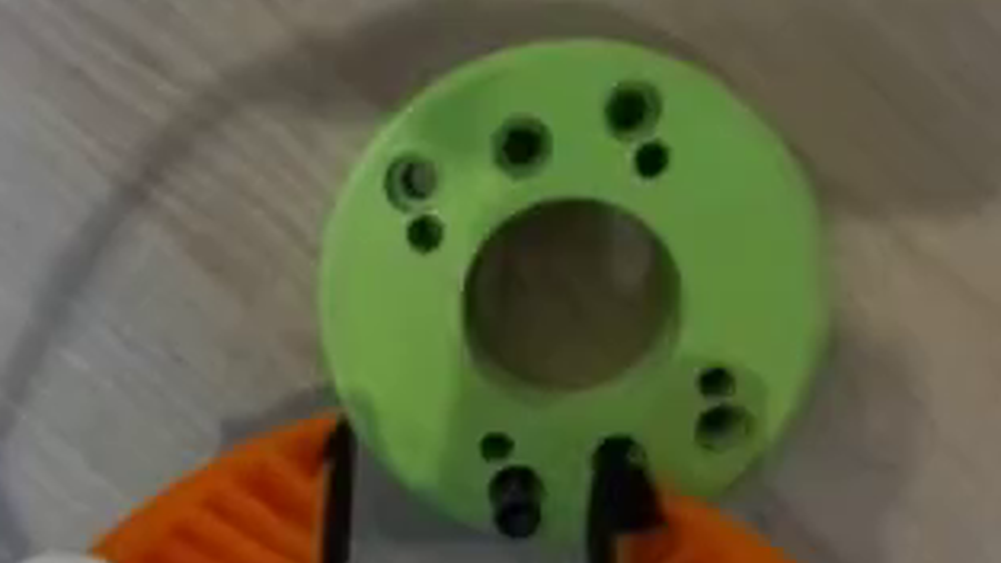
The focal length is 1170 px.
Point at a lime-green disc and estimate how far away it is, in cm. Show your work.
Pixel: (577, 123)
Edges: (329, 358), (812, 211)
Apparent size = √((812 − 329)² + (358 − 211)²) = 505 px
Real size ≈ 8.6 cm
Depth = focal length × real size / apparent size = 1170 × 8.6 / 505 = 19.9 cm
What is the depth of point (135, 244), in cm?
22.3
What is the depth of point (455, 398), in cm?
20.7
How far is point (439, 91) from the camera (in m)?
0.197
